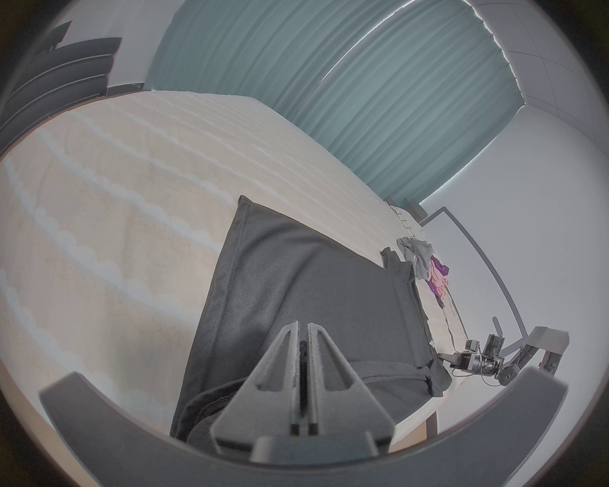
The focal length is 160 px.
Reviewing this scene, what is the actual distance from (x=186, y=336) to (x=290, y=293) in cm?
11.5

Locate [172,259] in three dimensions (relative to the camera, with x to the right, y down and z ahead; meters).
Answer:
(-0.122, 0.015, 0.128)

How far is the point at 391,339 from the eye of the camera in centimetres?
25.6

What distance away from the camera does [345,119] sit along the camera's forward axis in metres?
1.230

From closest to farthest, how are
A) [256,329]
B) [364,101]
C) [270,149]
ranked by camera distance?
[256,329]
[270,149]
[364,101]

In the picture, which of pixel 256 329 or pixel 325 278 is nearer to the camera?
pixel 256 329

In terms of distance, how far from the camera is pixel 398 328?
0.294 m

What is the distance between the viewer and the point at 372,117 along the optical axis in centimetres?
118.8

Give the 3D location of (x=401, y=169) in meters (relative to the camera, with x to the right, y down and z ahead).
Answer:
(1.054, -0.806, 1.523)

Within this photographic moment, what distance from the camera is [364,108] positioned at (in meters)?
1.141

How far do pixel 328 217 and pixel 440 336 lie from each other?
2.111ft

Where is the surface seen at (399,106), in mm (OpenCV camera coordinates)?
(860, -1238, 1071)

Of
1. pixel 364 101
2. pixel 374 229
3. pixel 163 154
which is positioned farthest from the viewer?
pixel 364 101

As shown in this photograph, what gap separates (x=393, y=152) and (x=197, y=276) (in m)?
1.878

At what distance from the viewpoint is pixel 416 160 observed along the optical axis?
142.4 centimetres

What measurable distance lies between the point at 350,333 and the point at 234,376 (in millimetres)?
159

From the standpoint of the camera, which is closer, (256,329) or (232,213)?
(256,329)

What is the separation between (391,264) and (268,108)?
3.967ft

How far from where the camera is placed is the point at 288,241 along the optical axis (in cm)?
23.8

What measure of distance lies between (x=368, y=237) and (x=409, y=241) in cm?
40.1

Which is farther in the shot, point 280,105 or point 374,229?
point 280,105

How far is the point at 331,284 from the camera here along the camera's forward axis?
0.772 feet

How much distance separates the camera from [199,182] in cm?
19.8
